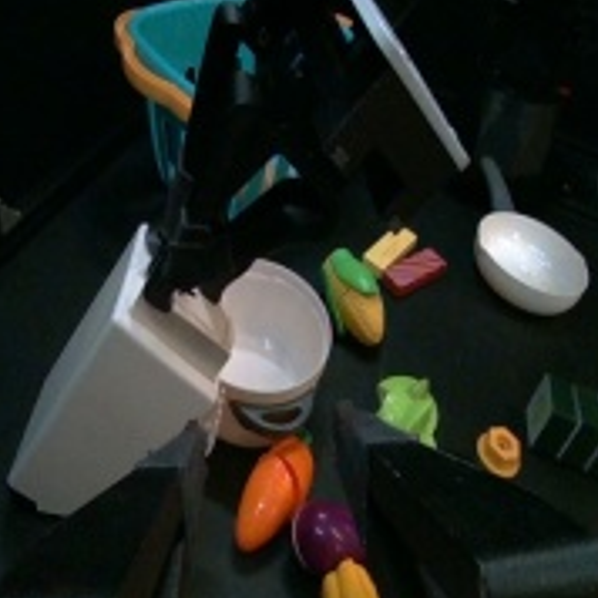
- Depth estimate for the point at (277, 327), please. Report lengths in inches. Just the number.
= 15.8
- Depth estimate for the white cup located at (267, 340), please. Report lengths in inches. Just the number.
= 15.8
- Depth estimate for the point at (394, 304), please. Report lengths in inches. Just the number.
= 19.2
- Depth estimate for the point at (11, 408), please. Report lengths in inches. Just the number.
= 13.6
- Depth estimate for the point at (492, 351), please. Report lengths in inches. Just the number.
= 18.7
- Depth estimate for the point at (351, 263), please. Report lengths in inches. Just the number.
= 18.1
